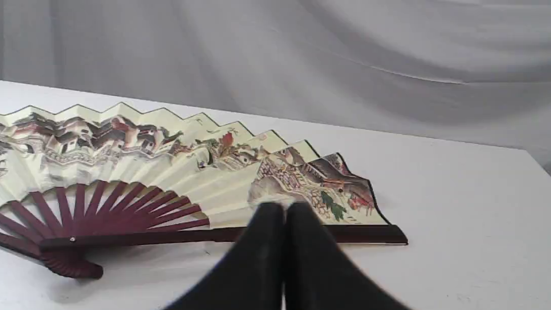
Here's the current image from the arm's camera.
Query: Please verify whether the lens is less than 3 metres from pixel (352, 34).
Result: yes
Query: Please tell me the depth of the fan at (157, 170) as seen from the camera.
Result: Maybe 0.5 metres.
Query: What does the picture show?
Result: An open, painted folding fan rests on a white surface, with a dark blurry shape in the foreground.
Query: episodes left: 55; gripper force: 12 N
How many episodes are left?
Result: There are 55 episodes left.
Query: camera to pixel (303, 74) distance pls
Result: Roughly 1.4 metres from the viewpoint.
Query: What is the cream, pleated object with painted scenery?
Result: A folding hand fan
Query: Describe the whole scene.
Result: A large folding fan with dark red ribs lies spread open on a white surface, its cream leaf painted with small buildings and greenery. A plain grey-white backdrop rises behind it. A dark, blurry shape, probably part of the gripper, pokes in from the bottom edge.
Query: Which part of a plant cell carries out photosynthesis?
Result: The chloroplast
